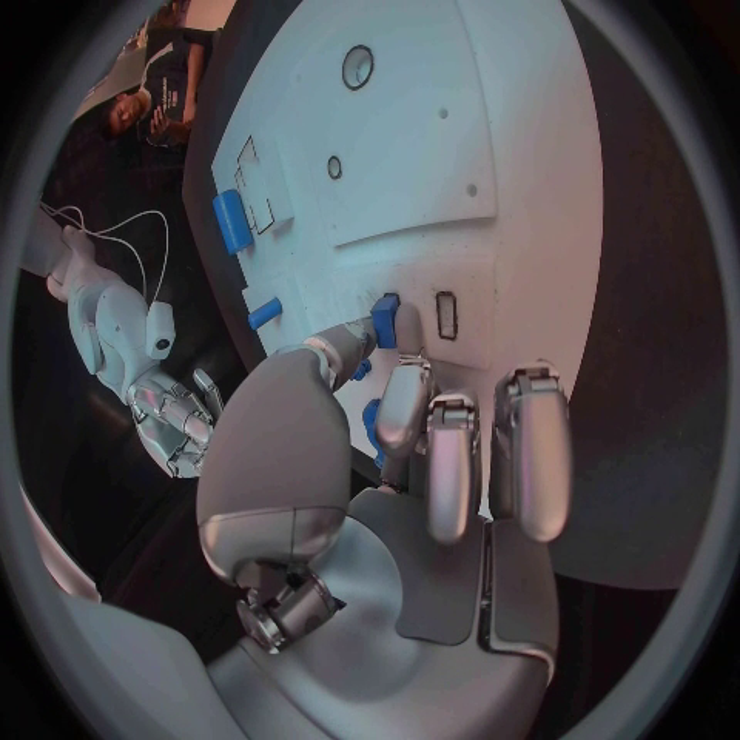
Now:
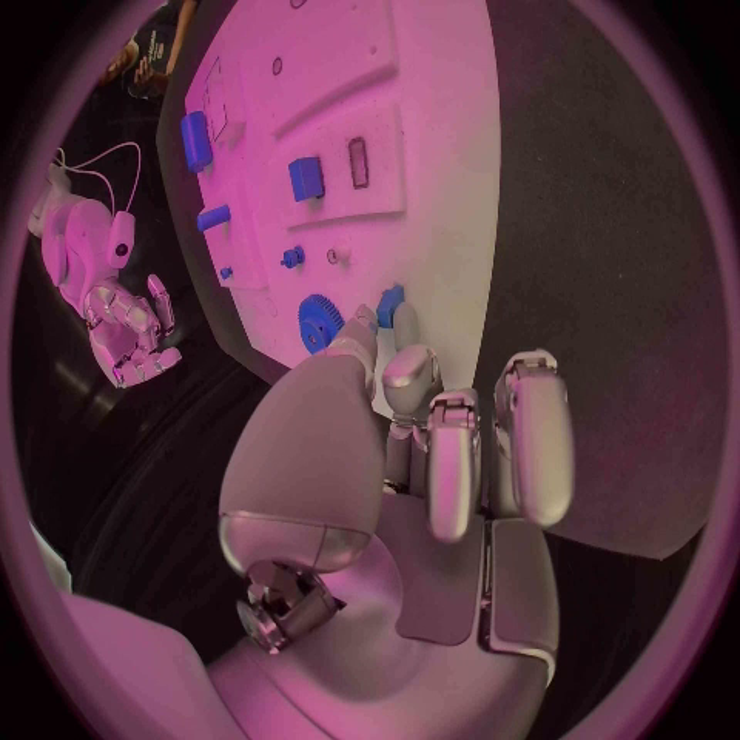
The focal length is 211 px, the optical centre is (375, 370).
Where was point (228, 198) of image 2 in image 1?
[278, 290]
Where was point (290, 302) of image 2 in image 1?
[351, 398]
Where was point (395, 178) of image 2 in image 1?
[486, 340]
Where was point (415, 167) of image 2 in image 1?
[506, 330]
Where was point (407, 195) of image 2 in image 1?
[494, 353]
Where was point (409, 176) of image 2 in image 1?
[499, 337]
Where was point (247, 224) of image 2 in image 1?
[302, 321]
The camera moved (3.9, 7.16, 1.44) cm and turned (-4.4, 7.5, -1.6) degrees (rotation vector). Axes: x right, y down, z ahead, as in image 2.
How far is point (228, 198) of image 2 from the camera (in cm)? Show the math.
Same point in image 1: (278, 290)
Lens distortion: too large to triangulate
Estimated depth ≈ 18.2 cm
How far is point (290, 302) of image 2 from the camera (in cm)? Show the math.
Same point in image 1: (351, 398)
Lens distortion: too large to triangulate
Estimated depth ≈ 23.8 cm
